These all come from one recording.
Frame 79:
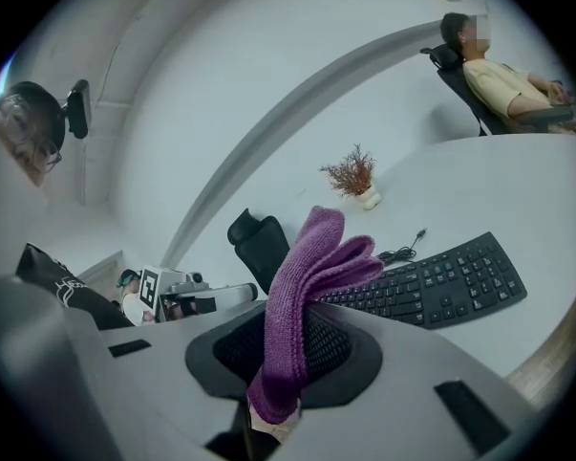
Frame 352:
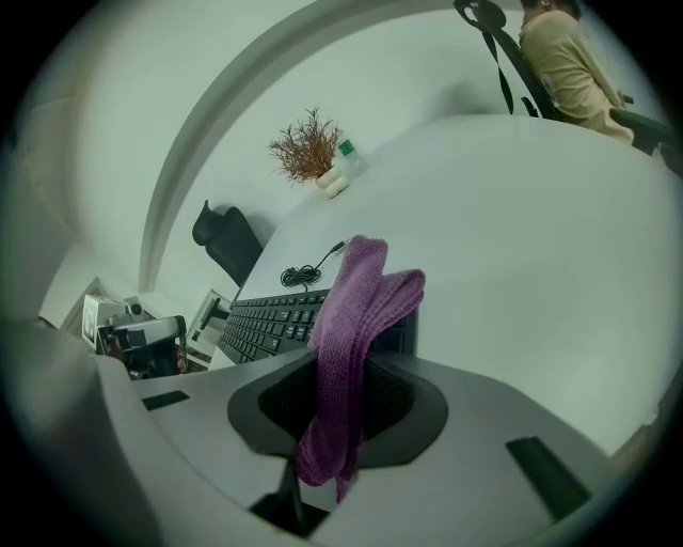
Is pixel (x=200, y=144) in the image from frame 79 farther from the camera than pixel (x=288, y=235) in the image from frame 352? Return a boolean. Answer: true
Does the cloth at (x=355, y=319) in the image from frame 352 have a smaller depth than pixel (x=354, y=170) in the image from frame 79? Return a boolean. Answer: true
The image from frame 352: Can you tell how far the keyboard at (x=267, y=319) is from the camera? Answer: ~8.9 inches
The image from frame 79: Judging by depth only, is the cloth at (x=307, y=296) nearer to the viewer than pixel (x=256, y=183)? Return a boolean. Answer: true
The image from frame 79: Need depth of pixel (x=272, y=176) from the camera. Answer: ~39.3 inches
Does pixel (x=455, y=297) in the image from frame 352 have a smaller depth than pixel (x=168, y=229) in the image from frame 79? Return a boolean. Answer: true
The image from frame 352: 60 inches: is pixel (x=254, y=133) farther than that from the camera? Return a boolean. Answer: false
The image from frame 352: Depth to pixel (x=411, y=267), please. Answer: ~5.8 inches
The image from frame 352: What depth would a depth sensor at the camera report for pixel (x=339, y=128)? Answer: ~25.1 inches
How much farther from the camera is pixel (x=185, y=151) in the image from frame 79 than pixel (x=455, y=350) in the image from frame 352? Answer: 31.8 inches
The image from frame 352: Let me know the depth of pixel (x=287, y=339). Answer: ~6.8 inches
